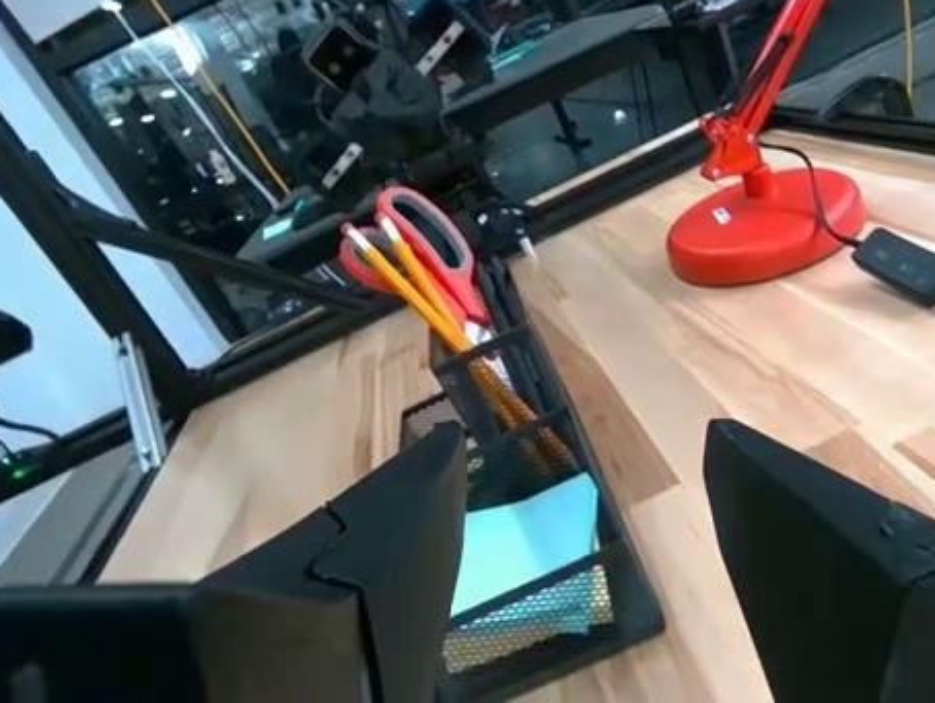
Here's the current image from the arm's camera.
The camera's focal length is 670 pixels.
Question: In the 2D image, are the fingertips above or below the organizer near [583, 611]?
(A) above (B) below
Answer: (A) above

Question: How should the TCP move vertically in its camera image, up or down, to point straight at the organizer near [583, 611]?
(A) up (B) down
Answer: (B) down

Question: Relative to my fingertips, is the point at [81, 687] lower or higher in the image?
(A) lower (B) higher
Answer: (A) lower

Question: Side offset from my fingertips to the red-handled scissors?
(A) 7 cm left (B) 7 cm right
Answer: (A) 7 cm left

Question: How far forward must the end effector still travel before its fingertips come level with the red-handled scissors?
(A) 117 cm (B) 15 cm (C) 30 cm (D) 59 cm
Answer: (C) 30 cm

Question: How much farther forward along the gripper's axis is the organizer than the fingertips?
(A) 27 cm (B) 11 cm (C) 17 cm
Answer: (B) 11 cm

